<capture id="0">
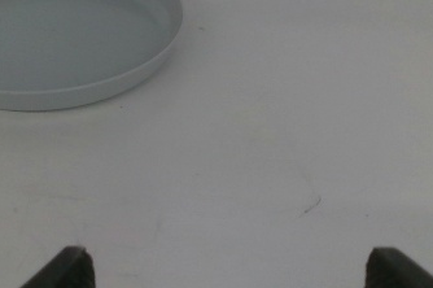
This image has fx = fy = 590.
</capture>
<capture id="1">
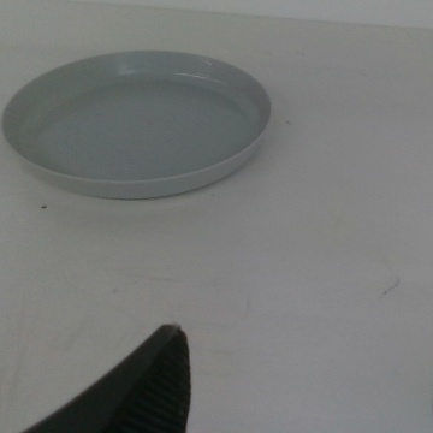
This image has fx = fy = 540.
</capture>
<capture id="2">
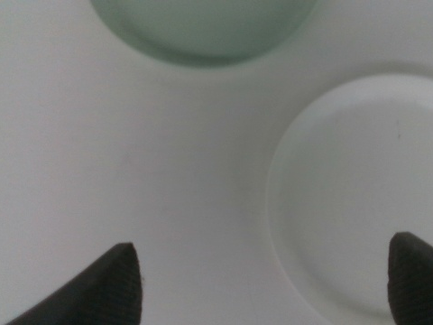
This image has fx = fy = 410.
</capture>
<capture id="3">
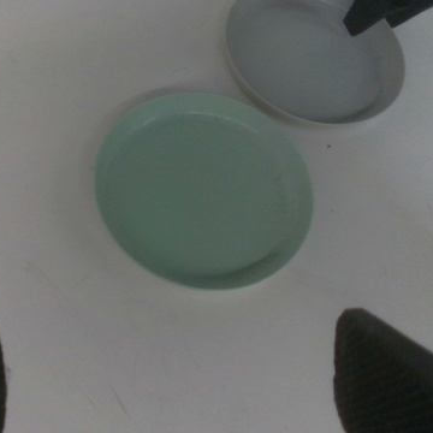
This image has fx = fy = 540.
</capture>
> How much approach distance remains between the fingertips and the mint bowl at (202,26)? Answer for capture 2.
24.0 centimeters
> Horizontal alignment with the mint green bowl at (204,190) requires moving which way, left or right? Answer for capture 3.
right
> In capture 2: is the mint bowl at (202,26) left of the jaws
yes
